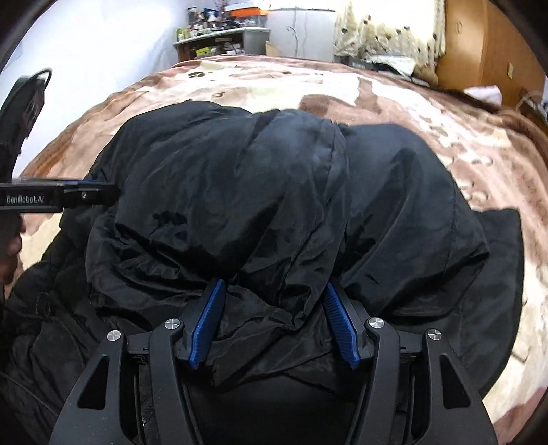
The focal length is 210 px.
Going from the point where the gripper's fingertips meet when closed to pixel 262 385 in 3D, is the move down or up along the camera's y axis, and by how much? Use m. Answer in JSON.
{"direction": "down", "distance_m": 0.037}

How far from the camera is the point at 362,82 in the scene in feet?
1.75

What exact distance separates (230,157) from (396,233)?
10.7 centimetres

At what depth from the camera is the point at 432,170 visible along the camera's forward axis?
112mm

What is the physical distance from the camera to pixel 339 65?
2.383 ft

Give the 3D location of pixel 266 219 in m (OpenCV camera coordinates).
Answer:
(-0.003, -0.006, 0.111)

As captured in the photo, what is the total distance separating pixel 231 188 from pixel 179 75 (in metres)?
0.90

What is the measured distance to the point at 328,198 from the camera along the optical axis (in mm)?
112

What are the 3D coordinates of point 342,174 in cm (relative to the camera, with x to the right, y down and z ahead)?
(4.2, -3.3, 11.7)

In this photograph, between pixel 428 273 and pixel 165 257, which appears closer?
pixel 428 273

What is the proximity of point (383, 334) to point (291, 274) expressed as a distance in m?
0.05

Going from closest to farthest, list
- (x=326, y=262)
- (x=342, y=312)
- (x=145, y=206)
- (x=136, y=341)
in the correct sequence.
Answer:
(x=136, y=341)
(x=342, y=312)
(x=326, y=262)
(x=145, y=206)

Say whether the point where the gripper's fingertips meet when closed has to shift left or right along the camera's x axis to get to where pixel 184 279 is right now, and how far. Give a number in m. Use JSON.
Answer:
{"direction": "left", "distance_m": 0.053}

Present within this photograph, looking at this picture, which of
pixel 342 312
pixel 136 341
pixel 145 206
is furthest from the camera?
pixel 145 206

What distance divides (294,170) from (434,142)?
0.40 meters

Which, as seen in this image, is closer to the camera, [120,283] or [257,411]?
[257,411]

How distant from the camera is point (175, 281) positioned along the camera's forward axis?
11.6cm

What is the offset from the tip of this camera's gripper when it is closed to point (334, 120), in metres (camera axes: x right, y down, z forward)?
(0.114, -0.239, 0.211)

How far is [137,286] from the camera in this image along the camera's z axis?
11.3 cm

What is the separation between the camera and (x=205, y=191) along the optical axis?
0.393ft

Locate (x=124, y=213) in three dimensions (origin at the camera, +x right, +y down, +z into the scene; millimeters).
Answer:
(-107, -13, 127)

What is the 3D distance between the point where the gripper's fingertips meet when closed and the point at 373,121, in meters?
0.39

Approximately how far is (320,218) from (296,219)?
0.01 metres

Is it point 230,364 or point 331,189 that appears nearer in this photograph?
point 230,364

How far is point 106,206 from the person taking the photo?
14.3 cm

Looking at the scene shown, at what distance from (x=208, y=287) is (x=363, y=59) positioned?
176.5cm

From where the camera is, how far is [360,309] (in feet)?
0.27
